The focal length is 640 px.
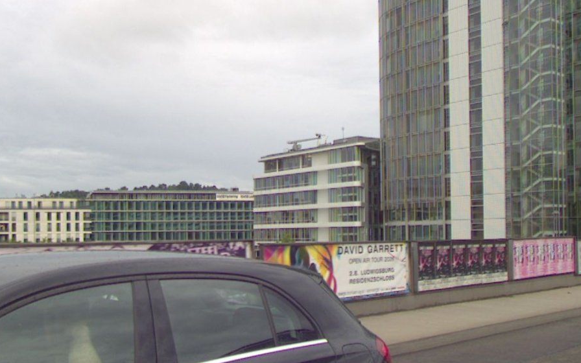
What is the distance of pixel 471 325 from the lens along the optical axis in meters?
9.53

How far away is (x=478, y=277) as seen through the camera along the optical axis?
13313 millimetres

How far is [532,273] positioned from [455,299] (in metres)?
3.46

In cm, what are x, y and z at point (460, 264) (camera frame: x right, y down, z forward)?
(345, 155, 1273)

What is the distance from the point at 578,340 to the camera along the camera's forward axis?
30.3ft

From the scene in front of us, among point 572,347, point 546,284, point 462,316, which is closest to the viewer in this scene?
point 572,347

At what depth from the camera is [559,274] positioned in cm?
1668

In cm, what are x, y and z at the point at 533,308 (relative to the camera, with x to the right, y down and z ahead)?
(441, 217, 1167)

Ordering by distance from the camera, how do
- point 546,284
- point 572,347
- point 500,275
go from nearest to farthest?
point 572,347 → point 500,275 → point 546,284

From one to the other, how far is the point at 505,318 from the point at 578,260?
321 inches

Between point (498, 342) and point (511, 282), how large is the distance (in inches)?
239

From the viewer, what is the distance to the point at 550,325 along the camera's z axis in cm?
1066

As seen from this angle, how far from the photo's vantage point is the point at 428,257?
39.2 feet

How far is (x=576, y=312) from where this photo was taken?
12.2 metres

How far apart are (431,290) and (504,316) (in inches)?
69.3

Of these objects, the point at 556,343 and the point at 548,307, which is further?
the point at 548,307

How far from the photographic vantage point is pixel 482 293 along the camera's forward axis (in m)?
13.6

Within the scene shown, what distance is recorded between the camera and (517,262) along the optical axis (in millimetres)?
14656

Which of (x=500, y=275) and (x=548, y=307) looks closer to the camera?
(x=548, y=307)

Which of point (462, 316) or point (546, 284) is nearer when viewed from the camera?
point (462, 316)

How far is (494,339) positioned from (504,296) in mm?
4967

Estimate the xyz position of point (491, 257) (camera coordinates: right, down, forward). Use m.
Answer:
(4.37, 1.55, 13.81)

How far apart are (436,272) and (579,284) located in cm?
657
